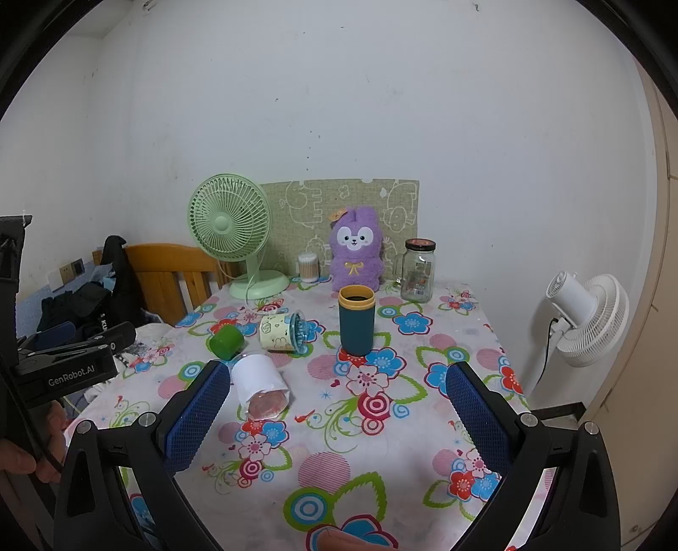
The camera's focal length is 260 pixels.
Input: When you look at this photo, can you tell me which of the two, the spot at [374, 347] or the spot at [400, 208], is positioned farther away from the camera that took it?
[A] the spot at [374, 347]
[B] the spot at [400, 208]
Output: [B] the spot at [400, 208]
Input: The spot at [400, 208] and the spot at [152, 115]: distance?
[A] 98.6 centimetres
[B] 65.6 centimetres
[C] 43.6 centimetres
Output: [A] 98.6 centimetres
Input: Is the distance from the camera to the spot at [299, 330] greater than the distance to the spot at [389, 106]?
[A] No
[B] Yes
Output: [A] No
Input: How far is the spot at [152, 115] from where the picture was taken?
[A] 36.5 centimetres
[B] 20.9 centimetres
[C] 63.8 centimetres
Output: [C] 63.8 centimetres
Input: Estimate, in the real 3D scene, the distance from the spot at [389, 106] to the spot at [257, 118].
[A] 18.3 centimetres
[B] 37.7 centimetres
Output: [B] 37.7 centimetres
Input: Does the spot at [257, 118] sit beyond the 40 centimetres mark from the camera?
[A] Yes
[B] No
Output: [A] Yes
